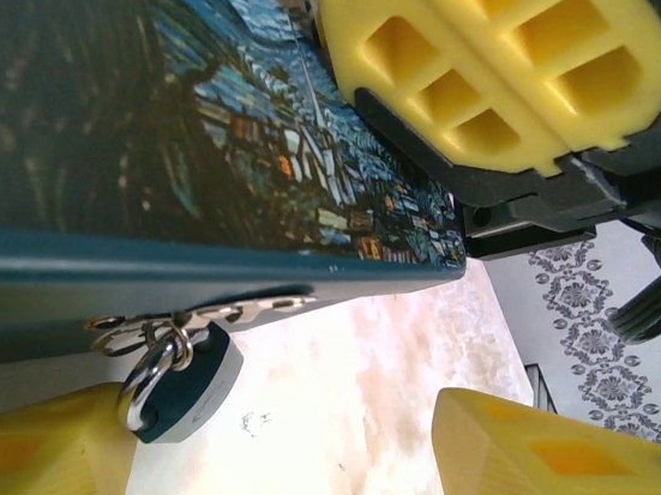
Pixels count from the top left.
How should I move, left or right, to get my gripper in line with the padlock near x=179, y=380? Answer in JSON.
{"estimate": "left"}

